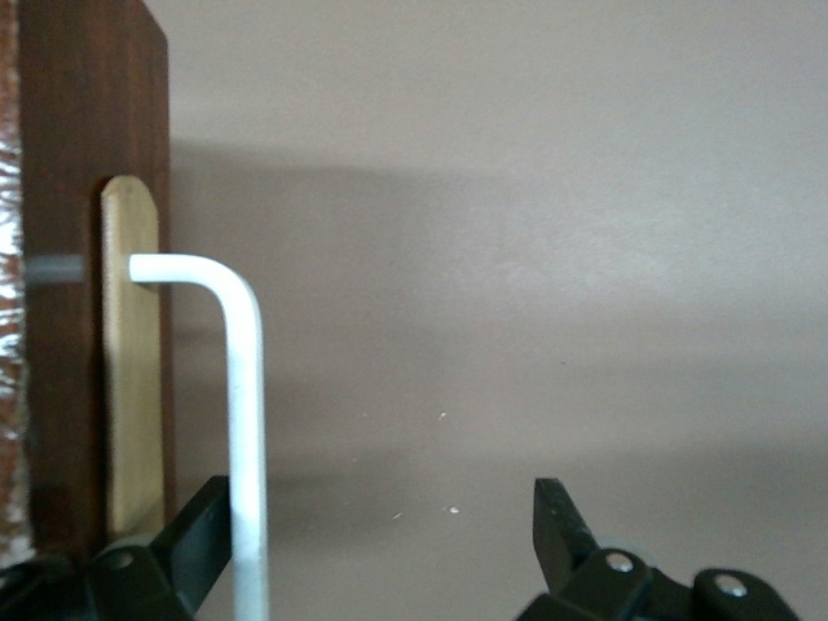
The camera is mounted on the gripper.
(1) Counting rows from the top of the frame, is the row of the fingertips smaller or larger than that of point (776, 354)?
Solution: larger
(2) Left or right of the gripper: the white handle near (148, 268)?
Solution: left
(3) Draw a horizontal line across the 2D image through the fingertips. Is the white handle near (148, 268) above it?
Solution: yes
